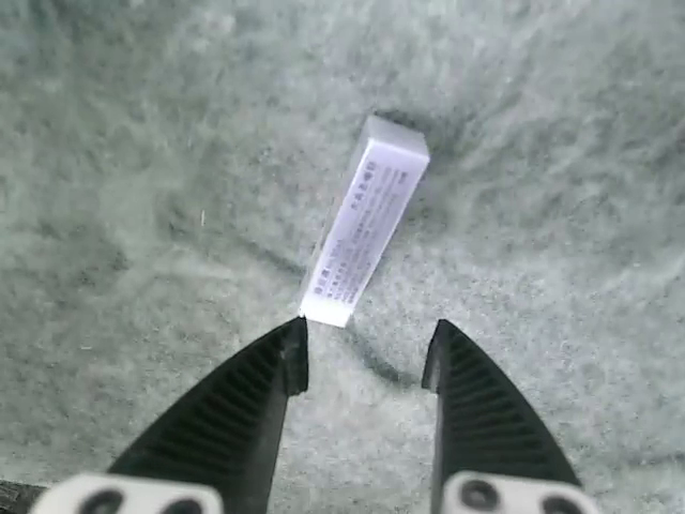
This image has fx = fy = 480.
Is the surface at (623, 298) more in the foreground than the surface at (64, 459)? Reply YES or NO.
YES

What distance separates the white eraser at (369, 221) from the surface at (623, 298)? Give it in cm. Digits only.
9.1

how far away is the surface at (635, 165) from the camera in this shot
Give it in cm. Digits only.
13.0

What's the straight distance from the surface at (152, 281) over to the surface at (103, 390)? Give it in cm. Digits only.
6.4

How far from the surface at (264, 195) is the surface at (226, 368)? Give it in cm. Digits only.
5.2

